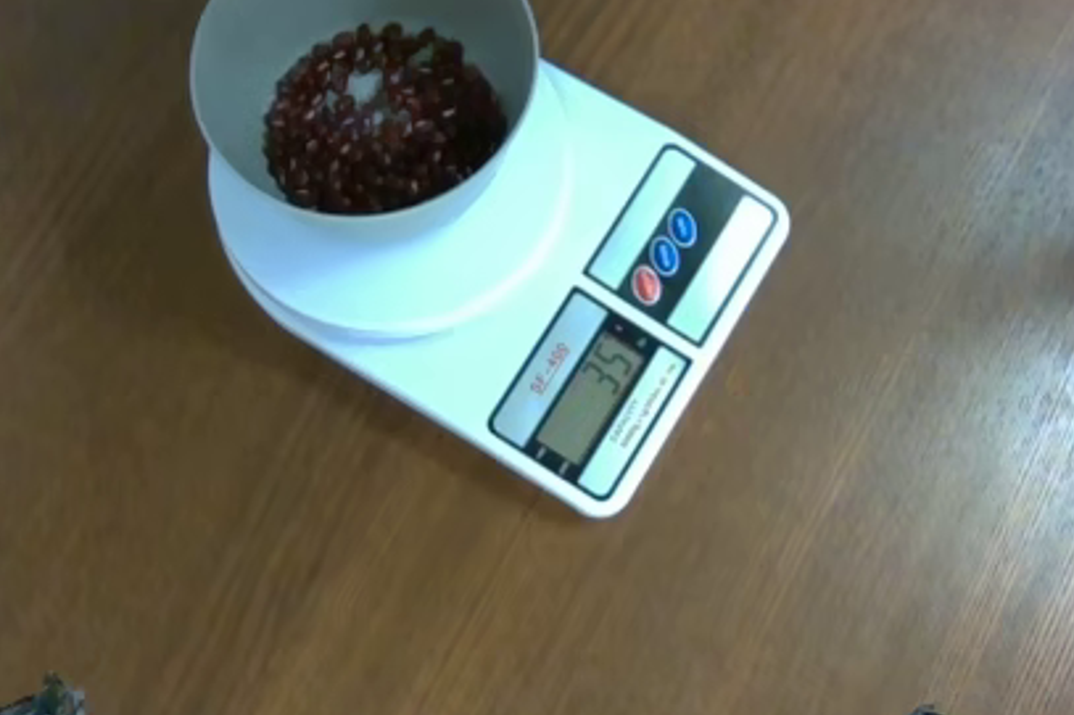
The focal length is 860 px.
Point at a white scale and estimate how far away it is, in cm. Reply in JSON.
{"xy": [539, 317], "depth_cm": 33.8}
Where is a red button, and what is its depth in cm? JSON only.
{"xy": [645, 280], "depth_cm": 34.4}
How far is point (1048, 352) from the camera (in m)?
0.353
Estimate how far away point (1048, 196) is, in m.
0.366
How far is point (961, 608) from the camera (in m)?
0.334
